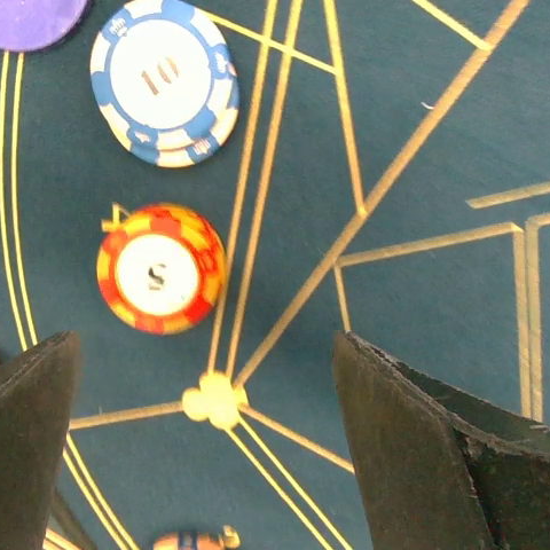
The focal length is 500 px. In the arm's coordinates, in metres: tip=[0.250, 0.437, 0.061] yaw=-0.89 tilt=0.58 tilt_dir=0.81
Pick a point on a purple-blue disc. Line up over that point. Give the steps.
Purple-blue disc: at (18, 25)
Where the gripper would land: (211, 330)
Gap right in the picture ≈ -0.055 m
Gap up in the picture ≈ 0.100 m
Picture right, in the arm's axes = (cos(yaw), sin(yaw)) = (cos(-0.89), sin(-0.89)) = (0.629, -0.777)
Picture up, in the arm's axes = (-sin(yaw), cos(yaw)) = (0.777, 0.629)
Move = gap right × picture right + gap up × picture up = -0.055 × (0.629, -0.777) + 0.100 × (0.777, 0.629) = (0.043, 0.106) m
Goal = tip + move = (0.250, 0.437) + (0.043, 0.106) = (0.293, 0.543) m
Length of the move = √(0.043² + 0.106²) = 0.114 m
Lined up already (within 0.02 m)? 0.114 ≥ 0.02, so no
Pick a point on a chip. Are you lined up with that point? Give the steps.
Chip: at (164, 73)
Where the gripper would land: (211, 330)
Gap right in the picture ≈ -0.011 m
Gap up in the picture ≈ 0.085 m
Picture right, in the arm's axes = (cos(yaw), sin(yaw)) = (cos(-0.89), sin(-0.89)) = (0.629, -0.777)
Picture up, in the arm's axes = (-sin(yaw), cos(yaw)) = (0.777, 0.629)
Move = gap right × picture right + gap up × picture up = -0.011 × (0.629, -0.777) + 0.085 × (0.777, 0.629) = (0.059, 0.062) m
Goal = tip + move = (0.250, 0.437) + (0.059, 0.062) = (0.309, 0.499) m
Length of the move = √(0.059² + 0.062²) = 0.086 m
Lined up (within 0.02 m)? 0.086 ≥ 0.02, so no
